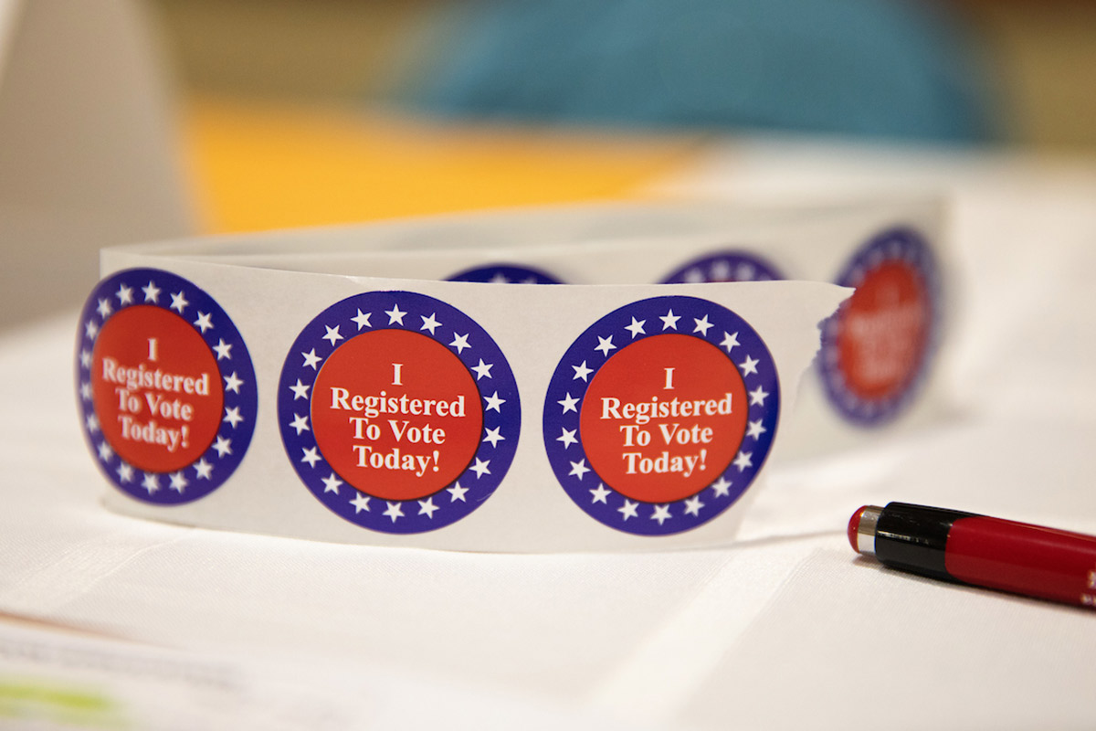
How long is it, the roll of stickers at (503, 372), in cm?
I make the roll of stickers at (503, 372) about 16.7 cm.

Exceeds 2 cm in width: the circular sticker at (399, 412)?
yep

